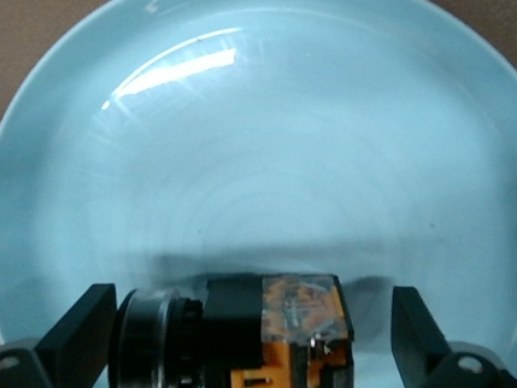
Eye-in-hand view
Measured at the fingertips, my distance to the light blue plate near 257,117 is 3 inches.
